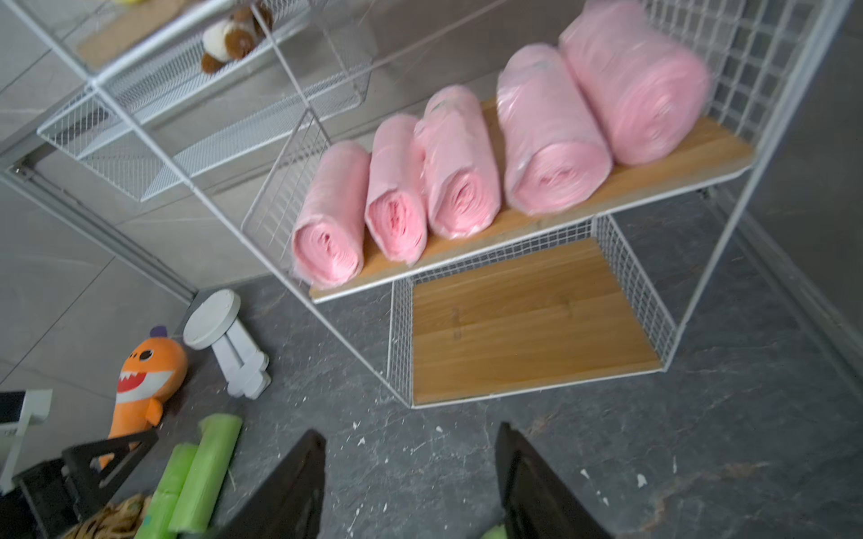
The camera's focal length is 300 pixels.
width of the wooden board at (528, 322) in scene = 0.180 m
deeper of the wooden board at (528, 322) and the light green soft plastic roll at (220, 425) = the light green soft plastic roll
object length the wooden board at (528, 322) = 0.285 m
